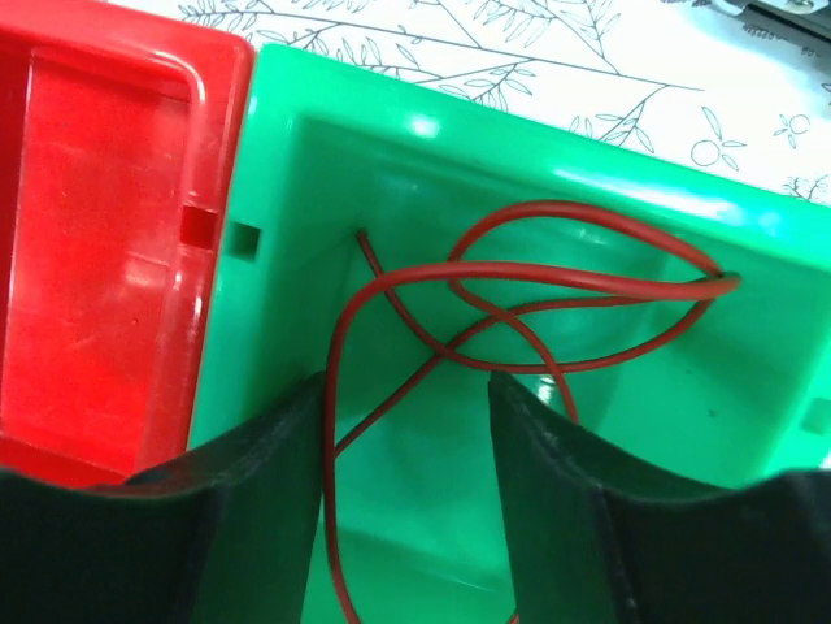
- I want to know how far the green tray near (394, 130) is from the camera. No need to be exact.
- I'd say 3 inches.
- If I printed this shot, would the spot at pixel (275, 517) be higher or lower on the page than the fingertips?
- In the shot, the spot at pixel (275, 517) appears lower than the fingertips.
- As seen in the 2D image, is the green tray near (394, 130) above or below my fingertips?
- The green tray near (394, 130) appears above the fingertips in the 2D image.
